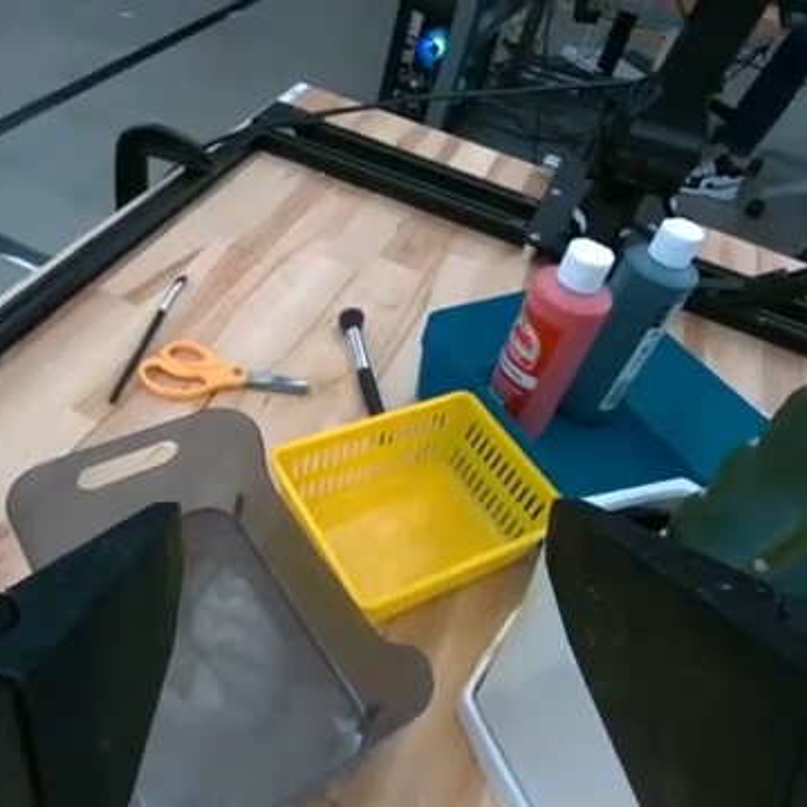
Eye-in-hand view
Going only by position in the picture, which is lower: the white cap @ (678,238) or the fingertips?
The fingertips are lower in the picture.
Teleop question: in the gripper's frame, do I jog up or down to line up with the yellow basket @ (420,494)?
The gripper should go down.
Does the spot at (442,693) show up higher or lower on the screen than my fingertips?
In the photo, the spot at (442,693) appears lower than the fingertips.
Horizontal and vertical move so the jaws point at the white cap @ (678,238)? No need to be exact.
Move 223mm to the right and 1mm up.
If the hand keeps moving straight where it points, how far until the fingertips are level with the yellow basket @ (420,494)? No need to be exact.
Around 347mm forward.
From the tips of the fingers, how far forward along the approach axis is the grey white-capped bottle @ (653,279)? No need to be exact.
Estimated 379mm.
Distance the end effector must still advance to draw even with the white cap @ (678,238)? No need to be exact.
Around 375mm forward.
